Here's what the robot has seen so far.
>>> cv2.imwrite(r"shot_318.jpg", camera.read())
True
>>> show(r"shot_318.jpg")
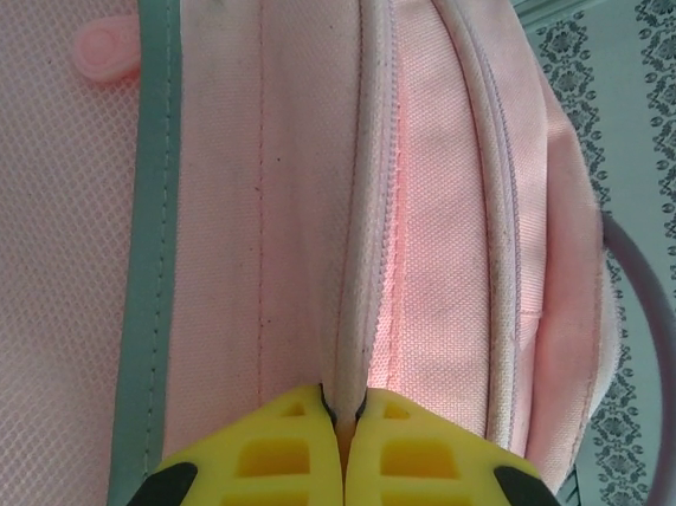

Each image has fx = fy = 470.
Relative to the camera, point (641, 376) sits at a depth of 67.3 centimeters.
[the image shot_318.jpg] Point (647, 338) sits 66.2 centimeters from the camera.
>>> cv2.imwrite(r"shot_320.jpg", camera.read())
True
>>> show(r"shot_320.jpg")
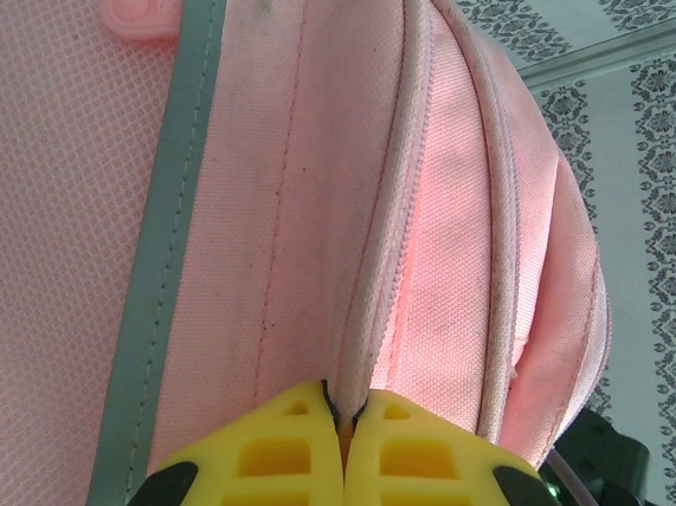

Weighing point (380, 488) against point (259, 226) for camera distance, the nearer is point (380, 488).
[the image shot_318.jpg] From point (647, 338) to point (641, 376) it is 5.9 centimeters.
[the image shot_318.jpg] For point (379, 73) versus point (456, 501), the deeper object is point (379, 73).
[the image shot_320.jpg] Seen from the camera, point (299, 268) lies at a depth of 11.0 centimeters.
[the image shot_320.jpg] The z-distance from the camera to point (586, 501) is 25.3 centimeters.
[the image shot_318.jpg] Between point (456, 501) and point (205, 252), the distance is 8.3 centimeters.
